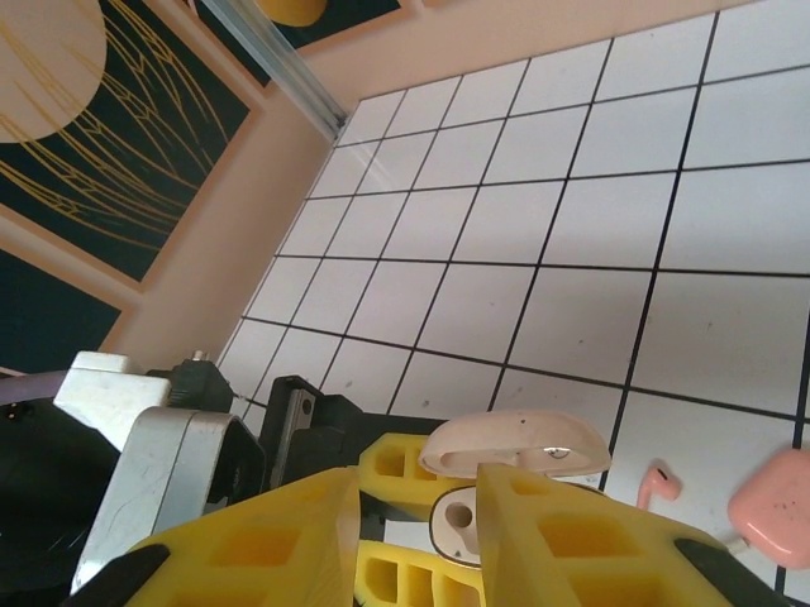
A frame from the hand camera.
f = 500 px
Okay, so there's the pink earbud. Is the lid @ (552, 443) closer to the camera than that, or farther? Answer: Closer
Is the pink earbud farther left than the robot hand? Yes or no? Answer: No
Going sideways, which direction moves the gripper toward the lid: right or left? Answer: Right
